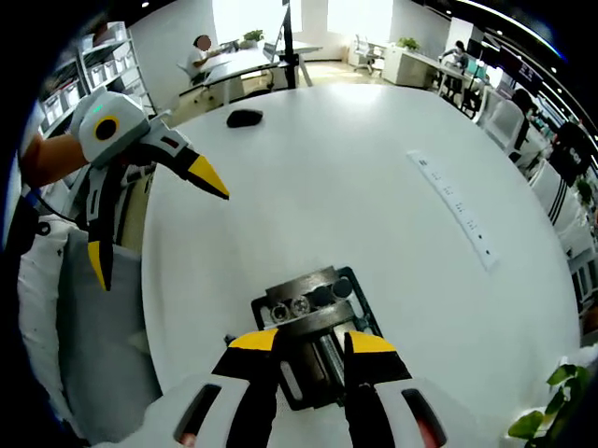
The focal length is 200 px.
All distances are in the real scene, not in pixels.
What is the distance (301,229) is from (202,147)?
13.58 inches

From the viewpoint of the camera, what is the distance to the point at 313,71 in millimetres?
2729

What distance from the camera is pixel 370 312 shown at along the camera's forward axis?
22.6 centimetres

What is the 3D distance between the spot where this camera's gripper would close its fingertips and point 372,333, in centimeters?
13.1

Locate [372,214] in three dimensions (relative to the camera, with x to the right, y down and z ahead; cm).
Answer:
(10.0, -3.9, 29.9)

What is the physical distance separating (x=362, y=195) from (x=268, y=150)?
211mm

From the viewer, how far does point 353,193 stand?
31.8 cm

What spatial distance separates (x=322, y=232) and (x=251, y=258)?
0.107 m

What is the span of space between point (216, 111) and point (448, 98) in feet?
14.398

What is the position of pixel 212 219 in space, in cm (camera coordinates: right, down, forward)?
(-15.7, -3.2, 29.8)

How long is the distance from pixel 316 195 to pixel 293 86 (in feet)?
2.241

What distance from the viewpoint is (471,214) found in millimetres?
303

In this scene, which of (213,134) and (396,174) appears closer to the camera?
(396,174)

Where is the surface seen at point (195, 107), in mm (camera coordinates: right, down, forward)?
(-1644, -1921, 2074)

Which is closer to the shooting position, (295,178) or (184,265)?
(184,265)

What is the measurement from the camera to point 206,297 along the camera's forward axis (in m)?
0.240

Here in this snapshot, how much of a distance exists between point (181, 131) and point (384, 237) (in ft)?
2.070

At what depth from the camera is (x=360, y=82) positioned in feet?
8.016

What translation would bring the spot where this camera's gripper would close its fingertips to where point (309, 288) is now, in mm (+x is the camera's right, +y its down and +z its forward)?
(-3, -10, 77)

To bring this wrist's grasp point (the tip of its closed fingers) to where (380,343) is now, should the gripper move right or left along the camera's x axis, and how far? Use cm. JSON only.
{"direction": "right", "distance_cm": 3.2}

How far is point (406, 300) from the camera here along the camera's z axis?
0.236m

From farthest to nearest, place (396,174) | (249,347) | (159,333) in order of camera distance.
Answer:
(396,174), (159,333), (249,347)

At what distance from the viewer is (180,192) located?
1.084ft

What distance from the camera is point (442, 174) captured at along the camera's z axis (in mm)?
351

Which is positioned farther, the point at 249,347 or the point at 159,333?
the point at 159,333

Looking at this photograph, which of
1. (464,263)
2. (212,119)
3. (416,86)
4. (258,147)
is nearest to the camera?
(464,263)

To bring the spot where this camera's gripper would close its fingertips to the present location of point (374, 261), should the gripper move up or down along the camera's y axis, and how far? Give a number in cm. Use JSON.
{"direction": "up", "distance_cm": 3.0}
